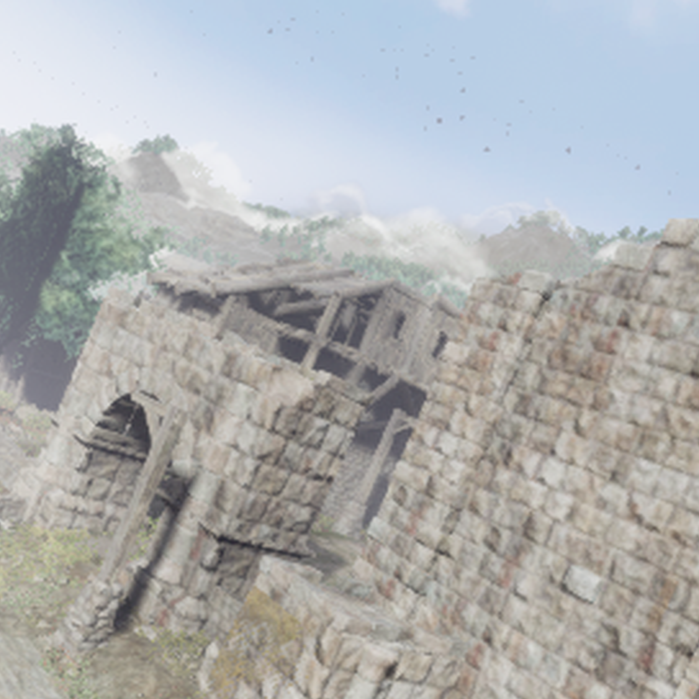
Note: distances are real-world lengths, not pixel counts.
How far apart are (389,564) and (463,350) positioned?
371 cm

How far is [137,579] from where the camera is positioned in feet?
53.9

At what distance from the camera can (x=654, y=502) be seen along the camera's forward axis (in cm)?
1154

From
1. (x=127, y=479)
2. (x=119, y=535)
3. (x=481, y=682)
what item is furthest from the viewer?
(x=127, y=479)

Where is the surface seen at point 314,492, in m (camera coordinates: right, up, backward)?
(-0.84, -3.17, -17.72)

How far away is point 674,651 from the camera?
422 inches

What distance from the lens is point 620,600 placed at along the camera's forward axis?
37.2 feet

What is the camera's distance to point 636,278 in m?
12.9

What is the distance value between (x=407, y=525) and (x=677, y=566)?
4.06 meters

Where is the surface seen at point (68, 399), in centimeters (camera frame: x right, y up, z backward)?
(-753, -139, -2092)

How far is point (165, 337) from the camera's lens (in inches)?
754

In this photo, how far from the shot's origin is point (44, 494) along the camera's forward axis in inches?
777

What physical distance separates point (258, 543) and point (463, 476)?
5385 mm

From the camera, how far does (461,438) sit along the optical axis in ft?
44.2

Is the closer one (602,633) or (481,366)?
(602,633)

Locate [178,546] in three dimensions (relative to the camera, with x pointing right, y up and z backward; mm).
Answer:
(-3575, -4116, -16339)

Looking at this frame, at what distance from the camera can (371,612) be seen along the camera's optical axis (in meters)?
12.6

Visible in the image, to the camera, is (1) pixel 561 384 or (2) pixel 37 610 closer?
(1) pixel 561 384

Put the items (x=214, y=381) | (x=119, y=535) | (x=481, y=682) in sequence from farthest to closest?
(x=214, y=381), (x=119, y=535), (x=481, y=682)

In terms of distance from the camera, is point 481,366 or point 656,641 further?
point 481,366

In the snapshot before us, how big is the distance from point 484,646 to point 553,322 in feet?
16.6

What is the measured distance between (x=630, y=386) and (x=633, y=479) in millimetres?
1324

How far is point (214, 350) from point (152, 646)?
643cm
